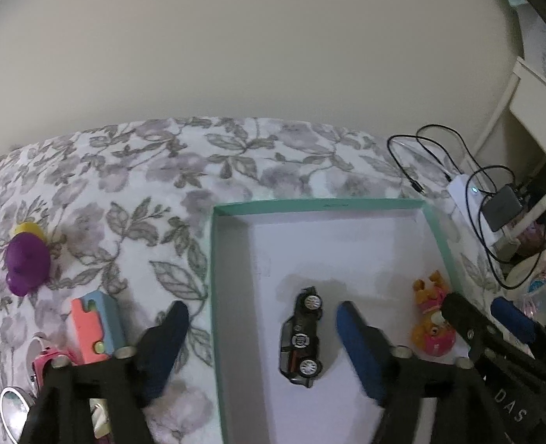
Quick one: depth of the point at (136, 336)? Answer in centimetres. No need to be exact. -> 16 centimetres.
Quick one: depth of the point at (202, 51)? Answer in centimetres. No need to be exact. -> 27 centimetres.
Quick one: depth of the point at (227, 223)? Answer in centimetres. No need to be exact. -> 21 centimetres.
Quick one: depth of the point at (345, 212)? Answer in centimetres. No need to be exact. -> 23 centimetres.
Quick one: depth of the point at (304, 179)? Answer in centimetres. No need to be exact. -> 26 centimetres.
